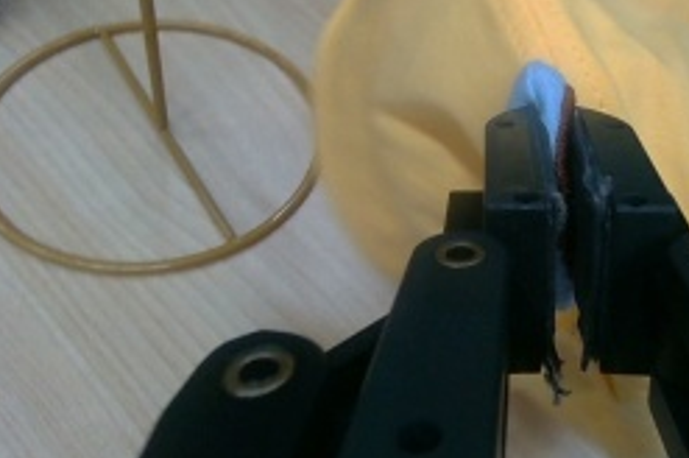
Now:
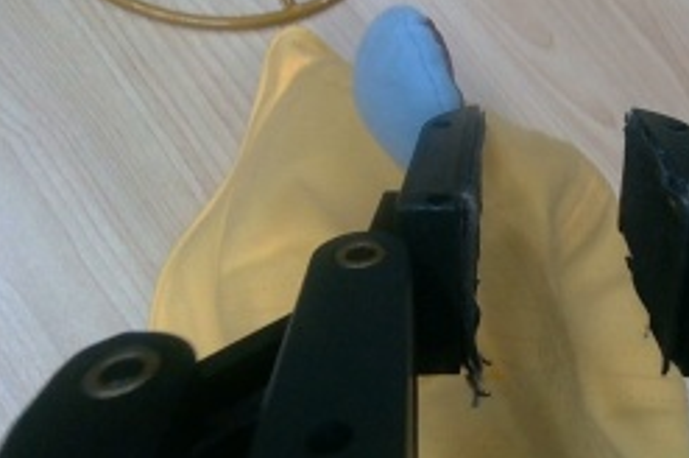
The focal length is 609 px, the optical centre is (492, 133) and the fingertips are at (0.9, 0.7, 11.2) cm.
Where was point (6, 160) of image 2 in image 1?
out of view
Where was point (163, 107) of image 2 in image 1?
[105, 360]
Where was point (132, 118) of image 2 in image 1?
[72, 378]
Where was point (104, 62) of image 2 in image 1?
[44, 324]
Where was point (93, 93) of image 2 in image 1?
[31, 358]
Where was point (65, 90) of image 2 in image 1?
[1, 361]
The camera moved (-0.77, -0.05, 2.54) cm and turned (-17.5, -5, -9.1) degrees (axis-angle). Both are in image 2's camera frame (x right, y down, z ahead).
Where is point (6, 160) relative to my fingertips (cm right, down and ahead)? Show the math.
Same point in image 1: out of view, so can't triangulate
Estimated depth ≈ 21.7 cm
Right of the camera ≈ -17.5 cm
Down from the camera ≈ 1.0 cm
From the fingertips = (right, down, depth) − fingertips = (-17.5, 1.0, 21.7) − (0.9, 0.7, 11.2) = (-18.4, 0.3, 10.5) cm
Between the fingers? no
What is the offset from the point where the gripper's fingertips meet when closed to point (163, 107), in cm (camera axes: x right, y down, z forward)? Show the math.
Same point in image 1: (105, 360)
Lens distortion: small, but the shift is too small to rely on once the turn is undone
Estimated depth ≈ 23.9 cm
Right of the camera = (x − centre x) × depth ÷ focal length = (163 − 492) × 23.9 ÷ 609 = -12.9 cm
Down from the camera = (y − centre y) × depth ÷ focal length = (107 − 133) × 23.9 ÷ 609 = -1.0 cm
From the fingertips = (right, down, depth) − fingertips = (-12.9, -1.0, 23.9) − (0.9, 0.7, 11.2) = (-13.8, -1.7, 12.7) cm
Between the fingers? no
